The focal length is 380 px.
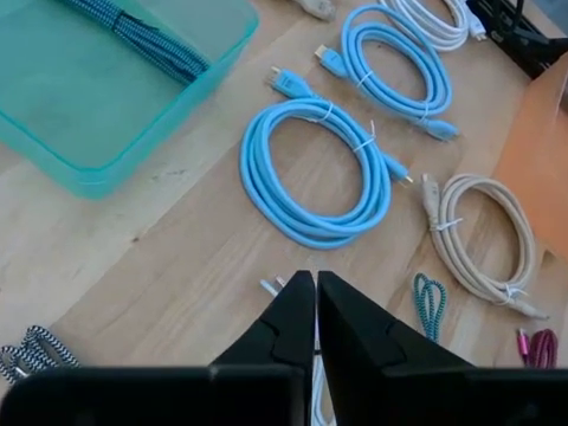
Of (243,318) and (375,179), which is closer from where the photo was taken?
(243,318)

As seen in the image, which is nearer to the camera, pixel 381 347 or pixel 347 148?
pixel 381 347

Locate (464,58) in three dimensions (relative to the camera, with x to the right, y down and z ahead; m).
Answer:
(0.238, -0.204, 0.508)

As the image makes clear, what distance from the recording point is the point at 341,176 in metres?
0.357

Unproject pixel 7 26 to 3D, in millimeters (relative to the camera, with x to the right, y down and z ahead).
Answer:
(-206, -139, 280)

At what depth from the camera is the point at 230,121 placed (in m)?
0.330

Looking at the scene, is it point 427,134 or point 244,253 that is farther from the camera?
point 427,134

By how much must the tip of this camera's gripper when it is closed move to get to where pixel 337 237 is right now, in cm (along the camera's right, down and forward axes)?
(3.7, 0.1, 21.7)

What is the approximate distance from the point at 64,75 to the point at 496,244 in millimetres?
434

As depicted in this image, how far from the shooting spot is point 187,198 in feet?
0.956

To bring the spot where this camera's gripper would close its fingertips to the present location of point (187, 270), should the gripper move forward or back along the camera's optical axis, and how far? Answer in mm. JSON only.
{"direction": "forward", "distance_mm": 163}

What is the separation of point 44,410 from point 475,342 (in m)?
0.389

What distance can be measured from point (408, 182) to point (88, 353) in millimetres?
314

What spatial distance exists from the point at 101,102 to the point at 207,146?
86 mm

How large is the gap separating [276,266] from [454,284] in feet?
0.606

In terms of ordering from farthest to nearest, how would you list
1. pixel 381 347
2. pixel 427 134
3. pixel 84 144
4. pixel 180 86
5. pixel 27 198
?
pixel 427 134 → pixel 180 86 → pixel 84 144 → pixel 27 198 → pixel 381 347

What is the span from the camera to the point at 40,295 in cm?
23.2

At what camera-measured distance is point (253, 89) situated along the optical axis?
35.2 centimetres

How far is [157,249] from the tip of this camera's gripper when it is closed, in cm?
18.8

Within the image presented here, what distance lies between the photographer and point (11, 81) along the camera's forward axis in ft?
0.879

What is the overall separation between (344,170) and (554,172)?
0.328 meters

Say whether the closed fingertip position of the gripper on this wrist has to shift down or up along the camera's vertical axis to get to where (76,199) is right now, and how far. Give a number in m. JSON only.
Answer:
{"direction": "up", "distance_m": 0.029}

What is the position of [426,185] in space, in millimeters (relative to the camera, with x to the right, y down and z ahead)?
(138, -27, 373)

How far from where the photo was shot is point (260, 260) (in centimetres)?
29.7

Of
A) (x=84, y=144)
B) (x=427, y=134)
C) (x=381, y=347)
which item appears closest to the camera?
(x=381, y=347)

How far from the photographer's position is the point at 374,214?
33.3cm

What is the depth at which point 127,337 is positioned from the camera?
243 mm
